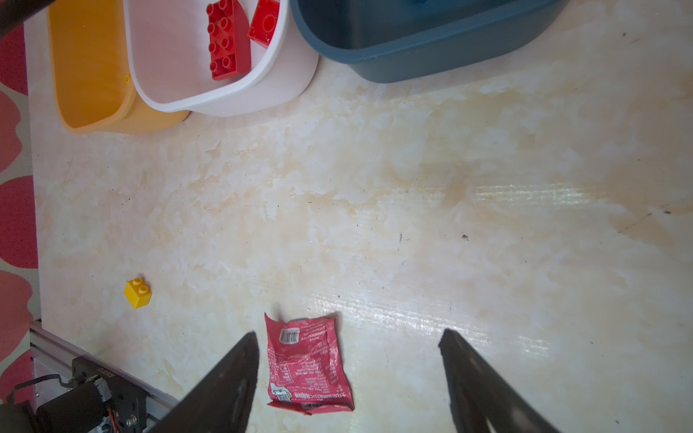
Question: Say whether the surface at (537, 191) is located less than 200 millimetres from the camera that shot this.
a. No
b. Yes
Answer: b.

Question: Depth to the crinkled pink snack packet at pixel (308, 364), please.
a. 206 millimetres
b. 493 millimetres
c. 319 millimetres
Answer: a.

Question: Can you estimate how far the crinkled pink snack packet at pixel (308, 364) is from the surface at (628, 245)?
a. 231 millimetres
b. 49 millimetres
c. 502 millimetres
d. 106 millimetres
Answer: a.

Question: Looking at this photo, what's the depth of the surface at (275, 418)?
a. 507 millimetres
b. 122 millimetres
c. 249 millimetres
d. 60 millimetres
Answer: c.

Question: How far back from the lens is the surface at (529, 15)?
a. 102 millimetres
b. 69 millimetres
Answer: a.

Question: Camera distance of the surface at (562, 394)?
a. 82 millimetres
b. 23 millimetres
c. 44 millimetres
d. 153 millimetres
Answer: d.

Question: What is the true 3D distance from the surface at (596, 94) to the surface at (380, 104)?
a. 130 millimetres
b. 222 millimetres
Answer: a.

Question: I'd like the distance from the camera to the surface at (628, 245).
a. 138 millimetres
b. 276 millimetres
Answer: a.

